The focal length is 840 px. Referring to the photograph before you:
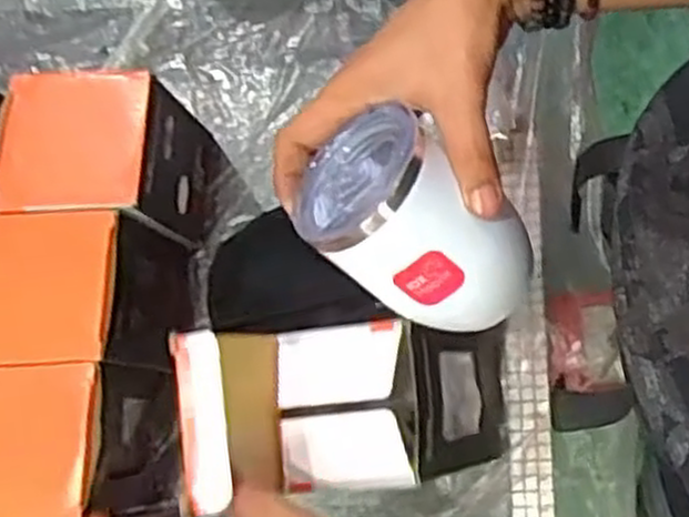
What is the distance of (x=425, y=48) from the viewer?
1.332 ft

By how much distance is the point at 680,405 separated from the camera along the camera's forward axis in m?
0.364

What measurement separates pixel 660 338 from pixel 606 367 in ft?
0.782

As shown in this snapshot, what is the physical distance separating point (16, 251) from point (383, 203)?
270mm

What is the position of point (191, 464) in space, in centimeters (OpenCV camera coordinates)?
(-7.0, 9.7, 44.2)

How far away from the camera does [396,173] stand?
15.86 inches

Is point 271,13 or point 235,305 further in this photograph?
point 271,13

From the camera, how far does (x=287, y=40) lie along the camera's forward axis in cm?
69.1

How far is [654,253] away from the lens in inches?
13.09

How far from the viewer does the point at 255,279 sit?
0.616 meters

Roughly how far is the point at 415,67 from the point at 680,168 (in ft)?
0.455

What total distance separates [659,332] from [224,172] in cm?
40.1

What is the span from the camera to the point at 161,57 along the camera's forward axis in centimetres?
70.7

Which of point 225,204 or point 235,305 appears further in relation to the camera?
point 225,204

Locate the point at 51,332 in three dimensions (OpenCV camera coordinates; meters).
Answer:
(-0.166, 0.040, 0.545)

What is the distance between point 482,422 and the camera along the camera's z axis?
1.751 ft

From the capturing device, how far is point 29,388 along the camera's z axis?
0.539m

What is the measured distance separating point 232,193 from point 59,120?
142 mm

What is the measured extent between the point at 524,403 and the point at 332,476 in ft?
0.567

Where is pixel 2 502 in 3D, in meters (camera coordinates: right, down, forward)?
(-0.182, 0.131, 0.531)
